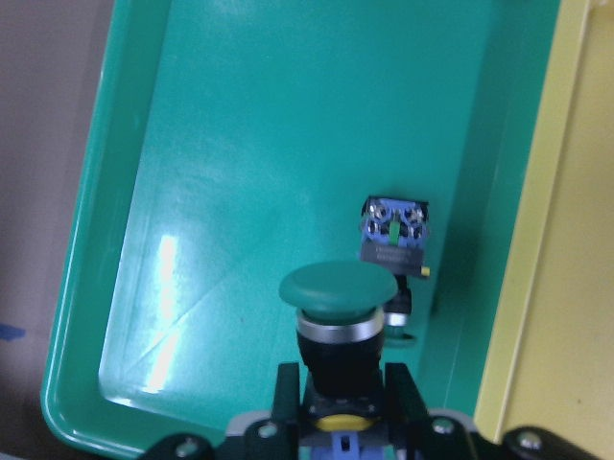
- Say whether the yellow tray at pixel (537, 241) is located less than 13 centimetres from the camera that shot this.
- No
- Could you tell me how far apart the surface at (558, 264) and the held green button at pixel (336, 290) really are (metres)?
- 0.175 metres
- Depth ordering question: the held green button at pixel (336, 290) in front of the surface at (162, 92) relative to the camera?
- Yes
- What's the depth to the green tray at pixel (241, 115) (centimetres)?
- 27.0 centimetres
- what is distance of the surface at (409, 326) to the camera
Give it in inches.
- 10.3 inches
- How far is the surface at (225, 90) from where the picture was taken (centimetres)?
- 27.1 centimetres
